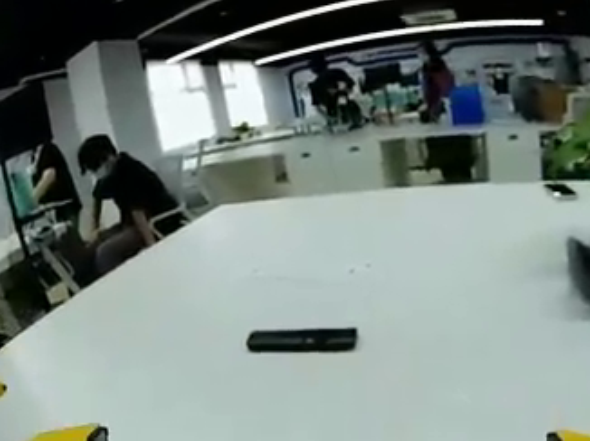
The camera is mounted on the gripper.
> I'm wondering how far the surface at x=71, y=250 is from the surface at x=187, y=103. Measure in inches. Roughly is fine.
I get 119 inches.
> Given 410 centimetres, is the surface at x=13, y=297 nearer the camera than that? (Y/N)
Y
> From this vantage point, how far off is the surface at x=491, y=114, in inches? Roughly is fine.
About 107 inches.
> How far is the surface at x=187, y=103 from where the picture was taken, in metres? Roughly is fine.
It's 4.61 metres away.
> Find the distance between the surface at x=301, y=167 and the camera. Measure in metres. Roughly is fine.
2.89 metres from the camera.
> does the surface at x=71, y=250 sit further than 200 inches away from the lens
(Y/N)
N
